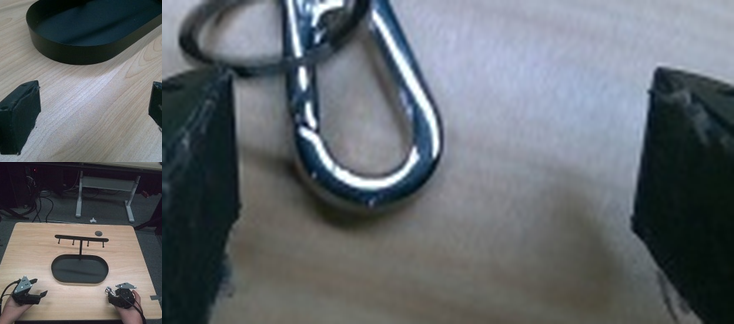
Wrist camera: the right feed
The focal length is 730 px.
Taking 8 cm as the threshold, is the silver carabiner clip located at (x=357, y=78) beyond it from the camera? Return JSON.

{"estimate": true}

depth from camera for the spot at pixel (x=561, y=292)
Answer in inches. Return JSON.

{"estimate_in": 4.5}

